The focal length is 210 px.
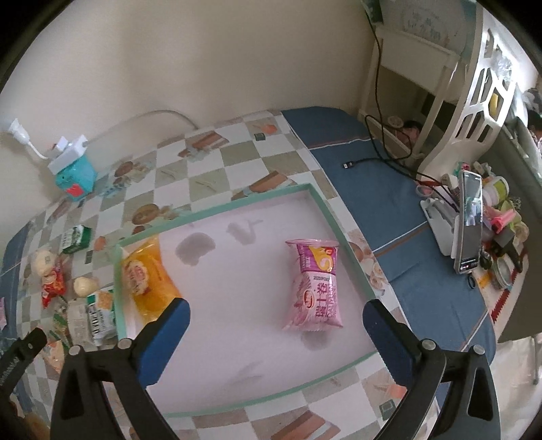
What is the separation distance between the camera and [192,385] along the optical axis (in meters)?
0.177

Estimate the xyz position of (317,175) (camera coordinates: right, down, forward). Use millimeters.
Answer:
(70, -103, 325)

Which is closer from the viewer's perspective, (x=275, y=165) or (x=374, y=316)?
(x=374, y=316)

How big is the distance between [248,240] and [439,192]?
0.367 meters

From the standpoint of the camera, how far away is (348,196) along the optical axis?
30.7 centimetres

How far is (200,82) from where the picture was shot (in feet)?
1.032

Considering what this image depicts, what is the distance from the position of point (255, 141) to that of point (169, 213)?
0.691 feet

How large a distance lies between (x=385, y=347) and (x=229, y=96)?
1.599ft

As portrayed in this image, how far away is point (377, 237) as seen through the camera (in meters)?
0.273

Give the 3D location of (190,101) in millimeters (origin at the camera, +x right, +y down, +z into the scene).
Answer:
(-177, -289, 344)

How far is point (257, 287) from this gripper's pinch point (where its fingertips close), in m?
0.111

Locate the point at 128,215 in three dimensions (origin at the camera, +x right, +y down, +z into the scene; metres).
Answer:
(-0.247, -0.040, 0.289)

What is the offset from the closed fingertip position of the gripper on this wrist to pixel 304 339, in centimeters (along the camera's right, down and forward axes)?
(3.2, 7.4, 7.9)

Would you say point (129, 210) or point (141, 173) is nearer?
point (129, 210)

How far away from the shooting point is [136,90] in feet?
0.858

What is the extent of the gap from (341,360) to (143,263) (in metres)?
0.246

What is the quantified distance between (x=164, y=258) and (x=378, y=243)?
0.294 meters

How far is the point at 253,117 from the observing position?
40.5 centimetres

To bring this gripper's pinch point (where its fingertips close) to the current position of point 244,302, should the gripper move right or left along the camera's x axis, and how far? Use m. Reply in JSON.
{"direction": "left", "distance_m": 0.035}

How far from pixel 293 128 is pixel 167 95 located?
10.98 inches

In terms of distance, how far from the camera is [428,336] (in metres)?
0.201

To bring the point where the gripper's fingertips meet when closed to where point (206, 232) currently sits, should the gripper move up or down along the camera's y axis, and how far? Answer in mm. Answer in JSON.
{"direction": "up", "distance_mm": 45}

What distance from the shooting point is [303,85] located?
394 millimetres

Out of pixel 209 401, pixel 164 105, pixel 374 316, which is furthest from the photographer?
pixel 164 105

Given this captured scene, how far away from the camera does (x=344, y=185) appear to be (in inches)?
12.50

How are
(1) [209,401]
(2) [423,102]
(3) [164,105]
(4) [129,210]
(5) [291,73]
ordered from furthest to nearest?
(2) [423,102], (5) [291,73], (3) [164,105], (4) [129,210], (1) [209,401]

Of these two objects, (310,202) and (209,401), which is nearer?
(209,401)
